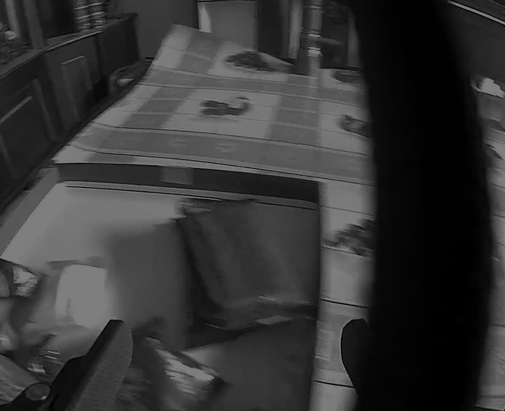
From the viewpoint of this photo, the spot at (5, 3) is 82 centimeters away.
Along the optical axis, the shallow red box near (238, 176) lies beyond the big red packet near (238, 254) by 7 centimeters.
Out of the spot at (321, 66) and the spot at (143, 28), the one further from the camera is the spot at (143, 28).
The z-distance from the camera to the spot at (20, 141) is 100 centimeters.
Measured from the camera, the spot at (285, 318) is 18 centimeters away.
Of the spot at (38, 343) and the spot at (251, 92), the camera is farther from the spot at (251, 92).
